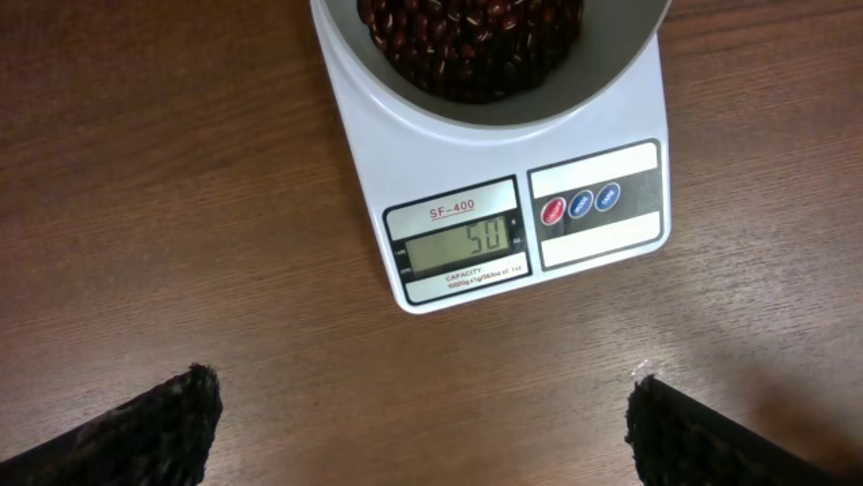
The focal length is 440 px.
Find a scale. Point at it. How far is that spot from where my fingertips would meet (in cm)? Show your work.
Where the fingertips would meet: pixel (428, 398), depth ≈ 9.5 cm
Scale: pixel (517, 193), depth ≈ 21.8 cm
Ahead = object depth - fingertip depth = 21.8 - 9.5 = 12.3 cm
Right of the fingertips ≈ 4.3 cm
Down from the fingertips ≈ -5.9 cm
Straight-line distance = √(ahead² + right² + down²) = √(12.3² + 4.3² + (-5.9)²) = 14.3 cm
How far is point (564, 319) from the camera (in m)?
0.259
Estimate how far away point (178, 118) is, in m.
0.218
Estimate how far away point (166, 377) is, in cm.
24.9
